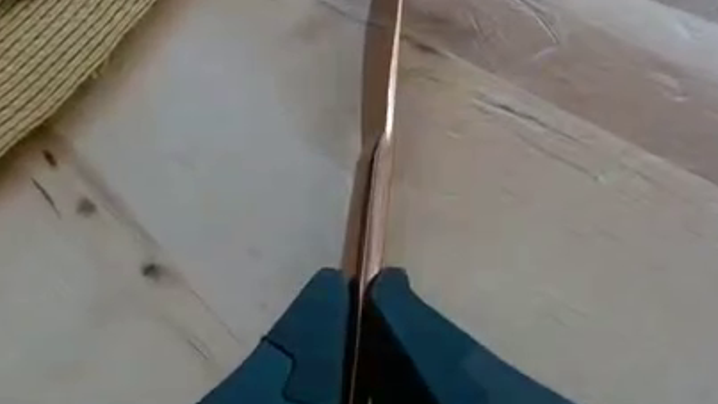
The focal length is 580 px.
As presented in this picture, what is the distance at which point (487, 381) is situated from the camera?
0.07 m

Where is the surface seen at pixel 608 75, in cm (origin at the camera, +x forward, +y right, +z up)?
(14.2, 5.8, 3.0)

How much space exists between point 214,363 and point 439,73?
8.7 centimetres

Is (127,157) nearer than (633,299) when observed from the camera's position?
No

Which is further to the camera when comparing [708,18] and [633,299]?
[708,18]

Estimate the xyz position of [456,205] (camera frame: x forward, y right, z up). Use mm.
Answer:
(129, 21, -1)

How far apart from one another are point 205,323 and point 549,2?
0.12 meters

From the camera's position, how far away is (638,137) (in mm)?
134

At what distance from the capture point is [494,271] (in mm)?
121

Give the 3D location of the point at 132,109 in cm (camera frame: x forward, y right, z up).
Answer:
(14.9, -6.1, 2.5)

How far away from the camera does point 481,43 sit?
149mm

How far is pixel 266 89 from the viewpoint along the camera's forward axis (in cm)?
14.8

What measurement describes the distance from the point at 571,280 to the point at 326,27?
8.9 centimetres

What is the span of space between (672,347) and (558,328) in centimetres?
2.0

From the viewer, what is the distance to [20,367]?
118 mm

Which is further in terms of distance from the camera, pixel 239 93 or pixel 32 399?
pixel 239 93

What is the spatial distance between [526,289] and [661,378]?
0.03 m

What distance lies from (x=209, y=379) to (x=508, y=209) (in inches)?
2.85

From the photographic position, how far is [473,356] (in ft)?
0.24

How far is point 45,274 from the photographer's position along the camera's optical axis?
128 millimetres

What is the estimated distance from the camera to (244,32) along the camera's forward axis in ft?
0.52
